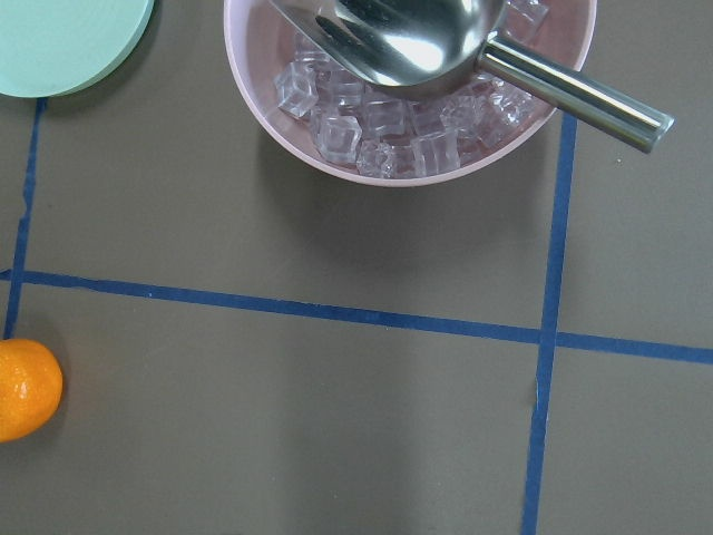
[request] distance from the spot at pixel [403, 427] to the spot at pixel [111, 513]? Give it in centimetres. Roughly is fine. Just the number.
[reply] 23
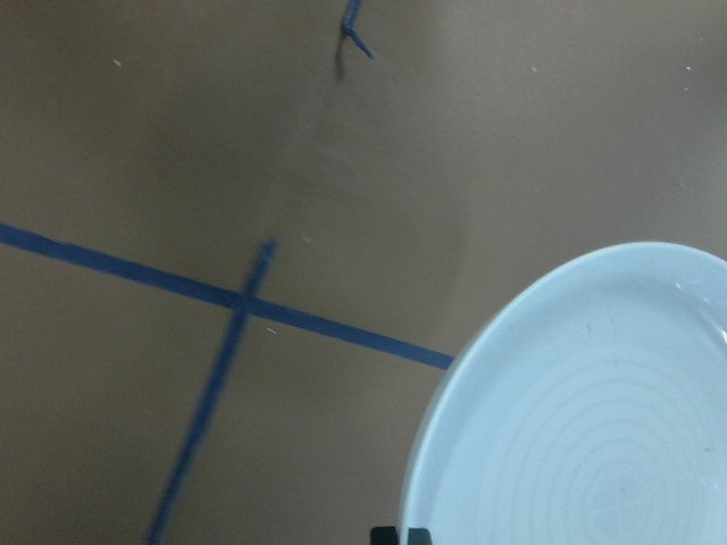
[request] distance from the spot at pixel [609, 33] to the spot at pixel [44, 441]? Give it in centimetres. Roughly is fine. Just the number.
[reply] 41
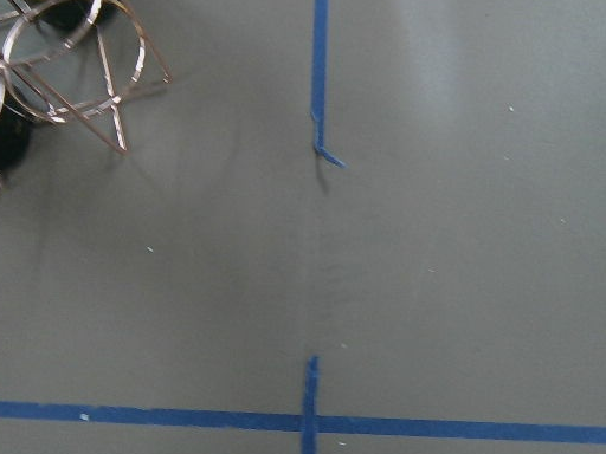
[request] distance from the spot at pixel [56, 247] to the spot at pixel [131, 394]? Give it in centimetres. Roughly is fine. Just the number.
[reply] 12
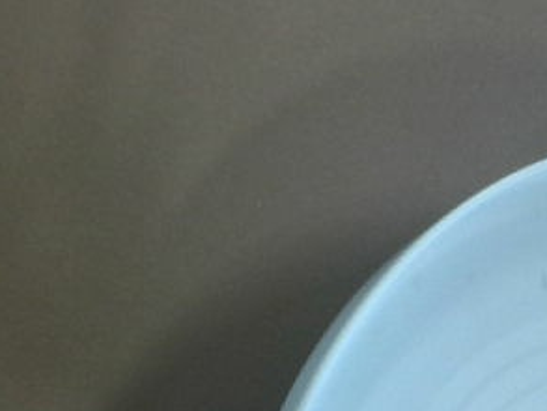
[request] distance from the spot at pixel [101, 327] to the spot at pixel [223, 167]? Give it in centimetres. Roughly is fine. Just the number.
[reply] 4
